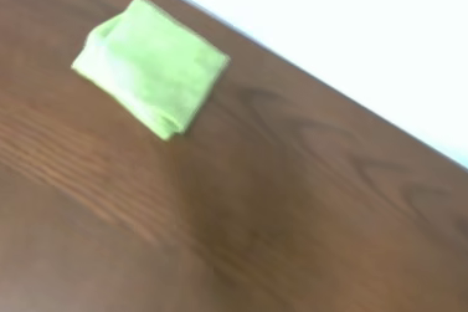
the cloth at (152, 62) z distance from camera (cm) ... 52
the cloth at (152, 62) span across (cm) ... 16
